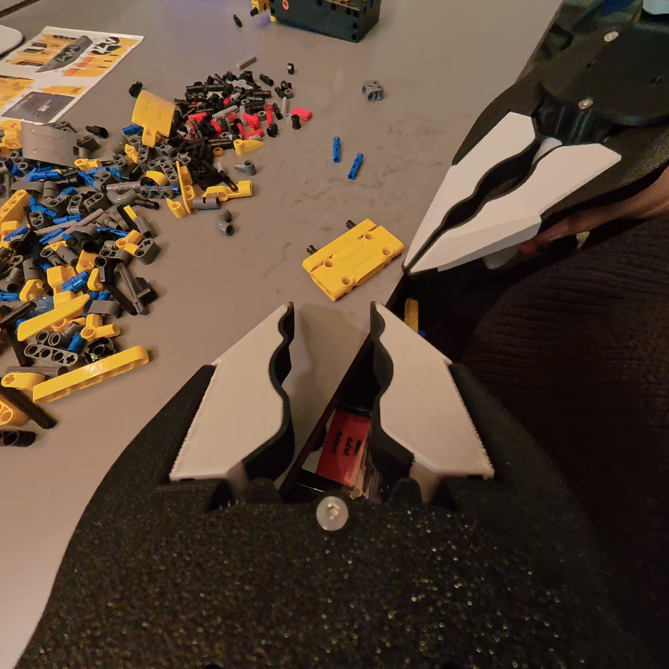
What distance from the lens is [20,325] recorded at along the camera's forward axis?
155mm

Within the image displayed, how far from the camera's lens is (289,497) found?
5.40 inches

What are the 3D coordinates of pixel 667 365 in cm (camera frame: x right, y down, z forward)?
(15.0, 1.4, 12.6)

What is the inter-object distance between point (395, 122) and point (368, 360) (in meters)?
0.21

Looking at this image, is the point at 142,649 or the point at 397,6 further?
the point at 397,6

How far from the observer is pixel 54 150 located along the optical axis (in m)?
0.21

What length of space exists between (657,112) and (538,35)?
0.27 meters

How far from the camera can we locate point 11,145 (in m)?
0.22

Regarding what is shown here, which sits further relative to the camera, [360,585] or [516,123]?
[516,123]

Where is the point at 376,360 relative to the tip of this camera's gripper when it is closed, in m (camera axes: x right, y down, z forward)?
(0.016, 0.024, -0.046)

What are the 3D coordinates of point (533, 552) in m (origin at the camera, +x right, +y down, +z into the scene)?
(0.036, 0.039, 0.050)

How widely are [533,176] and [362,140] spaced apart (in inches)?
5.46

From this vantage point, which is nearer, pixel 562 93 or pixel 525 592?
pixel 525 592

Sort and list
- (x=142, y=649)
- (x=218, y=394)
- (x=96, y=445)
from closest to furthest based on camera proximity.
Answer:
(x=142, y=649)
(x=218, y=394)
(x=96, y=445)

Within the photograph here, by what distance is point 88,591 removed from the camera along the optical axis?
0.04m

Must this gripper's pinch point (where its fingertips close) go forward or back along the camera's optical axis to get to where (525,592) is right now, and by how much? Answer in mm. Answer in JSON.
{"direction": "back", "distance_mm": 110}

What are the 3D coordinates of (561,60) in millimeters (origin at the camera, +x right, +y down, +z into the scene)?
(120, -145, 148)

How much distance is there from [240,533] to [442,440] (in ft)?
0.16

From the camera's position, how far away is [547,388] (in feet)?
0.51

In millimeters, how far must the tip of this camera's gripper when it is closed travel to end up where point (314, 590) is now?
122

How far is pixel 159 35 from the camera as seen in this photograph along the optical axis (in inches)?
12.17

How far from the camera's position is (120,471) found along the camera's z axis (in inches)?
2.45

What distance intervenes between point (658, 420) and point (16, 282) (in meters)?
0.34

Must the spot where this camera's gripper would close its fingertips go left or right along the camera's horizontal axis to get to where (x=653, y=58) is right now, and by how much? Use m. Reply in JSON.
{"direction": "right", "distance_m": 0.147}

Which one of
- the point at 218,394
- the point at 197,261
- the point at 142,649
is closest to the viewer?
the point at 142,649

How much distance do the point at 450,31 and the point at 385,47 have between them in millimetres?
74

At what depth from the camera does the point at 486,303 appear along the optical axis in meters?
0.20
